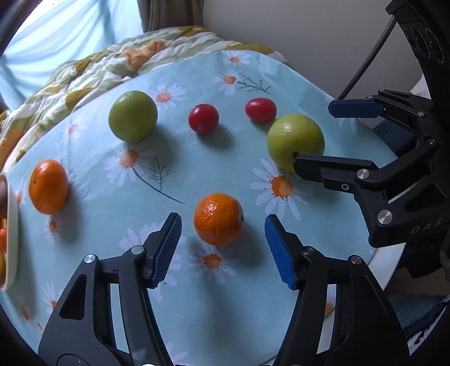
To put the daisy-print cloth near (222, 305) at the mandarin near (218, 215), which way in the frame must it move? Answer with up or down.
up

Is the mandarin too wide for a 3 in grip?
no

